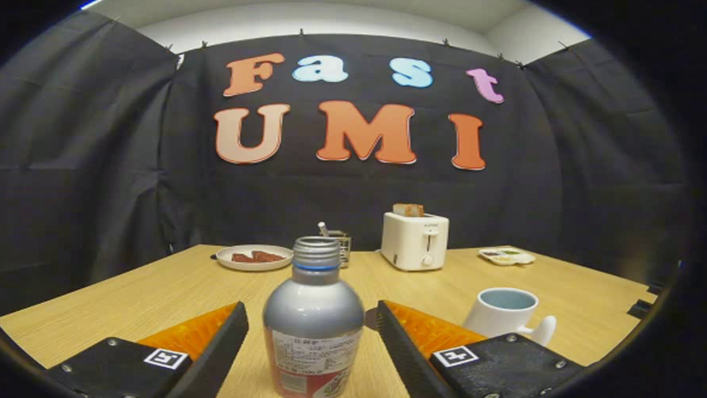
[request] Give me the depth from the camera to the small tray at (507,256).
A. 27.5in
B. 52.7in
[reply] A
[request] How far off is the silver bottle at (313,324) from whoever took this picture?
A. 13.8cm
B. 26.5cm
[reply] A
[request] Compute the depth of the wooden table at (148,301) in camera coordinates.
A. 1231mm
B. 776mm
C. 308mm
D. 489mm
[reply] C
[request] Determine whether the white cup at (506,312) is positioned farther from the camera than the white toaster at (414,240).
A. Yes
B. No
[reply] B
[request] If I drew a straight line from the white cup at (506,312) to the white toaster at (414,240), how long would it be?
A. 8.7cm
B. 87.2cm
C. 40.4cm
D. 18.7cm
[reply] C
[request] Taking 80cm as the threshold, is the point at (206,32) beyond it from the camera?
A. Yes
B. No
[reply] A
